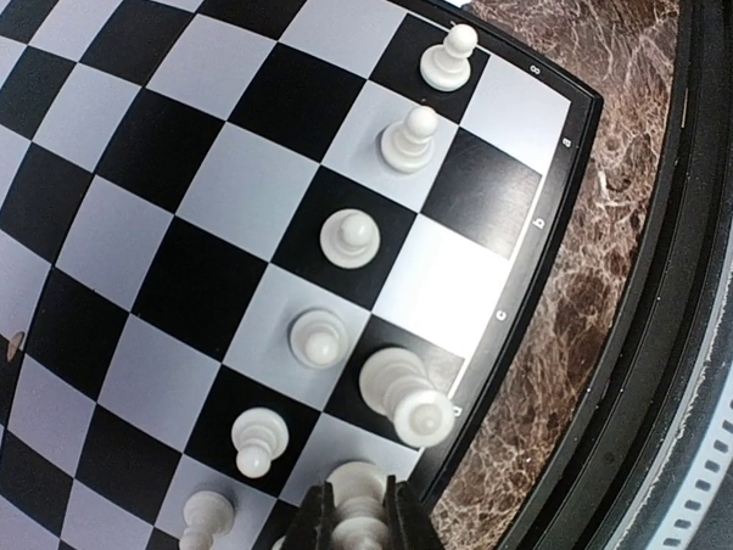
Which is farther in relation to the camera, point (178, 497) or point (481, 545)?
point (481, 545)

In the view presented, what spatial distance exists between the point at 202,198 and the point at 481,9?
0.430 feet

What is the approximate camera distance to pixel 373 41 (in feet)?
0.391

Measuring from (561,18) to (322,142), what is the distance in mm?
128

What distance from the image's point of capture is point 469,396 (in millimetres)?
118

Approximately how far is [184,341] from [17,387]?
0.068 meters

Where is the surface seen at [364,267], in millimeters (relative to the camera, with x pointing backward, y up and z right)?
(-116, 2, -1)

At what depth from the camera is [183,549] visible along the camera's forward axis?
8.6 cm

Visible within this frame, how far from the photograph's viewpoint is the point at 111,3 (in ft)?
0.358

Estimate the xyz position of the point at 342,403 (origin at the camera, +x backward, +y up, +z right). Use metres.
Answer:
(-0.114, -0.036, -0.007)

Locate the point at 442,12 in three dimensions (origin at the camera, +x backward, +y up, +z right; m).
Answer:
(-0.123, 0.090, 0.027)

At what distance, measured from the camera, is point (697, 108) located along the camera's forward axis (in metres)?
0.155

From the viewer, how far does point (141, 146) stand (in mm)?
110

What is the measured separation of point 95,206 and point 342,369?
0.089 m

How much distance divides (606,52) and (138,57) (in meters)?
0.189

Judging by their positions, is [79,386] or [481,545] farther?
[481,545]

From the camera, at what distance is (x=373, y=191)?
0.117 m

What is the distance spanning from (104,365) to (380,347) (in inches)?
3.27

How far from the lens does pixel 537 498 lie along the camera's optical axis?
0.138m

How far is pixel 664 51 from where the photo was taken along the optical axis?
0.154 meters
